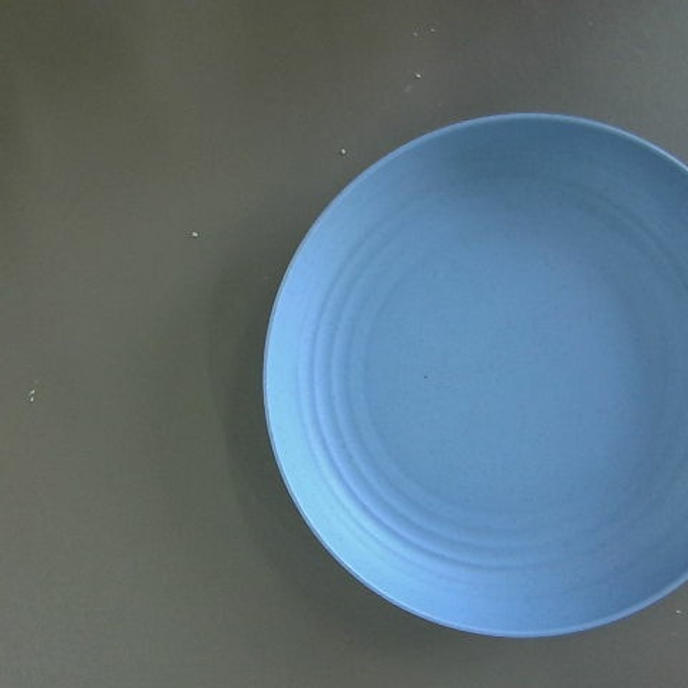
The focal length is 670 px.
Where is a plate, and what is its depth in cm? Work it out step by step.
Position in the image: (518, 340)
Opposite edges: (515, 115), (515, 635)
Span in the image = 635 − 115 = 520 px
True span ≈ 22.6 cm
Depth = focal length × true span / span in the image = 670 × 22.6 / 520 = 29.1 cm
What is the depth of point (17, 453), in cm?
31.3
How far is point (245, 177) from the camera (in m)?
0.309
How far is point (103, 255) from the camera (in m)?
0.309
